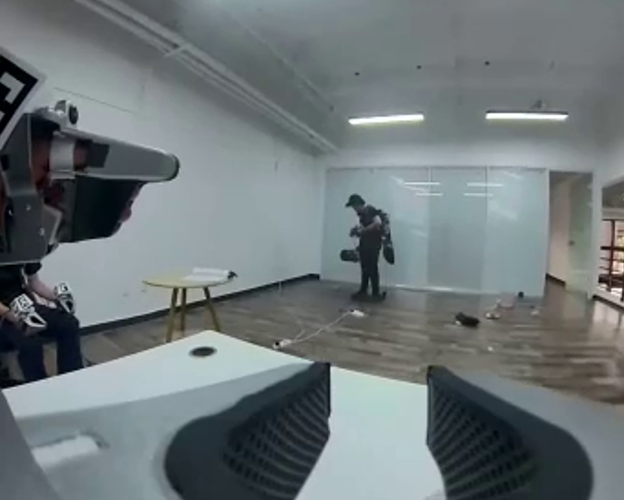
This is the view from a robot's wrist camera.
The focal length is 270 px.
Which is farther out, the spot at [316, 489] or the spot at [245, 303]?
=> spot at [245, 303]
Of the spot at [610, 384] and the spot at [581, 276], which has the smaller depth?
=> spot at [610, 384]
Can you tell how far the spot at [424, 4] is from the camera, in feet? A rough figure will do. Leave out the unit.
=> 7
How far is the spot at [424, 4] away from the spot at [581, 276], in feet? A rough figure will do. Leave out the unit.
=> 16
How far is the spot at [411, 0] away from the spot at [316, 489], in feet? A rough figure will do. Leave out the unit.
=> 12
How far off is the spot at [447, 72] from whoever took this picture, in feet? A rough figure will do. Leave out the unit.
=> 11
